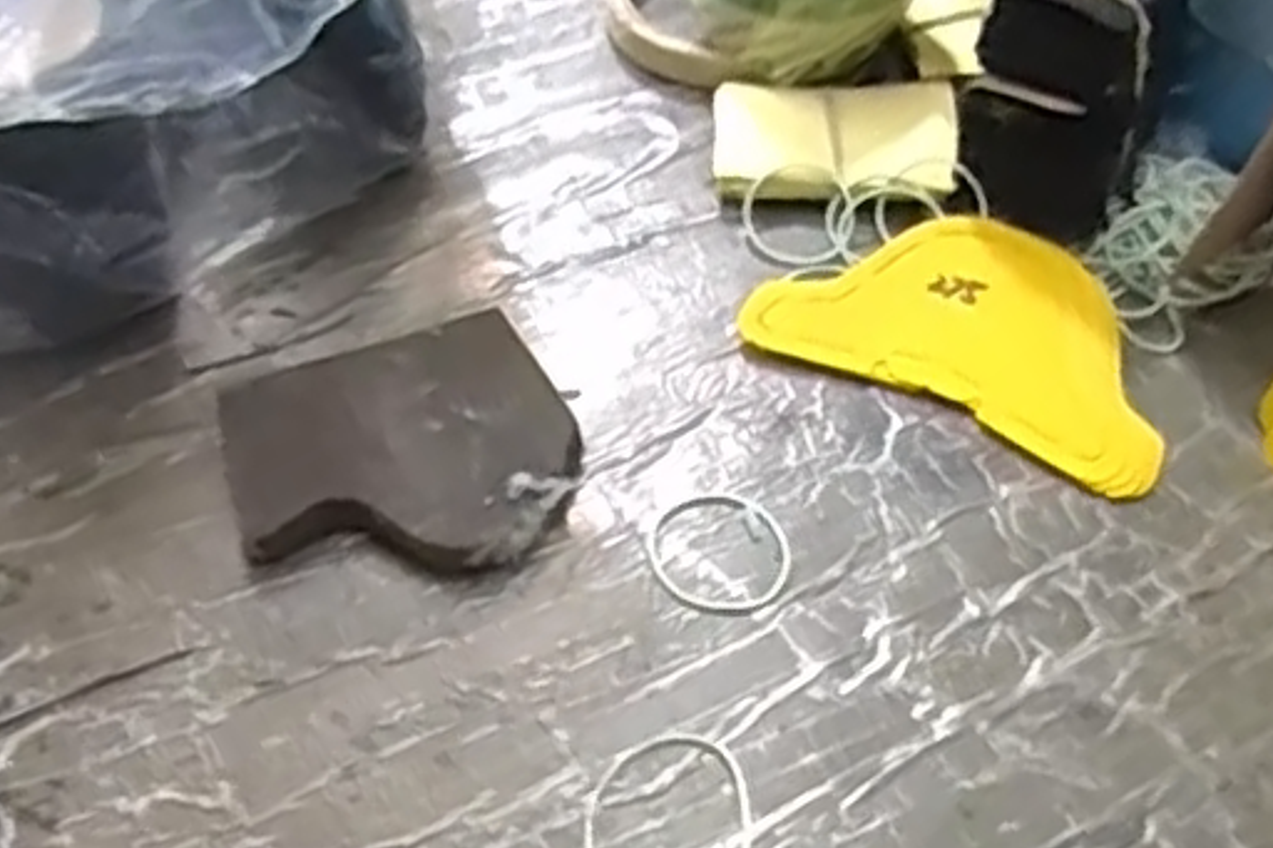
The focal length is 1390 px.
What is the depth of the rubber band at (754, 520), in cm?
45.2
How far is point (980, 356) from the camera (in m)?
0.504
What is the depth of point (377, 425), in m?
0.445
